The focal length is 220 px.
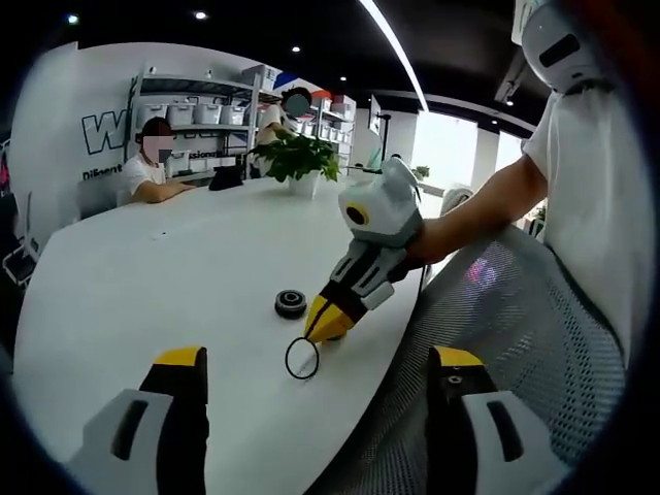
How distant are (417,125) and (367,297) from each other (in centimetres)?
609.0

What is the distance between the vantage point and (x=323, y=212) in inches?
29.84

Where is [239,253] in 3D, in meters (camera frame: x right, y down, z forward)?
(-0.178, 0.003, 0.427)

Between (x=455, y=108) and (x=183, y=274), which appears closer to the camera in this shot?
(x=183, y=274)

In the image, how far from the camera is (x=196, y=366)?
77 mm

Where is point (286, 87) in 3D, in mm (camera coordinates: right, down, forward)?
(-737, -3072, 3178)

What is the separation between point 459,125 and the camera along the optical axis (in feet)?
13.466

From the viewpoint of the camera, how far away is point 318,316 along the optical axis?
0.219 meters

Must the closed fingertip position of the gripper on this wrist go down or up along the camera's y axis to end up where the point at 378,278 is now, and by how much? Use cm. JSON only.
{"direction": "up", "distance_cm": 3.3}

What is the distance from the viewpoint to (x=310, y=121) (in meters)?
3.688

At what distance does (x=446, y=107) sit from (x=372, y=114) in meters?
4.062

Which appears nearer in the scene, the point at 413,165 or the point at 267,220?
the point at 267,220

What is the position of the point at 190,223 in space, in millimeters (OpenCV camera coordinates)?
(-399, -84, 551)

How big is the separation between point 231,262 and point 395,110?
6.218 meters

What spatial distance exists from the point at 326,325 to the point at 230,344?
121mm

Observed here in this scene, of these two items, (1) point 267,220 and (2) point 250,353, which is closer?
(2) point 250,353

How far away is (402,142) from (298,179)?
5292mm

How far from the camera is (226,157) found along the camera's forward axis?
2.519 m

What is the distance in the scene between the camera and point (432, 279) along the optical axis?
372mm

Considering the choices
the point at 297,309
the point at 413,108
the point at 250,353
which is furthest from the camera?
the point at 413,108

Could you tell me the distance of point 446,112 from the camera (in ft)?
13.632

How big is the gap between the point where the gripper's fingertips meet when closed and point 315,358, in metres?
0.128

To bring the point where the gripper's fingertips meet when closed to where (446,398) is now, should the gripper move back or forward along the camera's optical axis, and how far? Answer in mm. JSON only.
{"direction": "back", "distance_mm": 56}

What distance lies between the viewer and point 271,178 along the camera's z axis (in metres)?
1.438

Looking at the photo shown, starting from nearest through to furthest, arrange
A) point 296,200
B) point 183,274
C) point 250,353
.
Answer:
point 250,353 → point 183,274 → point 296,200

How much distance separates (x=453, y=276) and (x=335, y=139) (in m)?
4.612

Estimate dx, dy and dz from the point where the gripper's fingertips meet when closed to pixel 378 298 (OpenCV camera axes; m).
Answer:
(0.047, -0.014, 0.085)
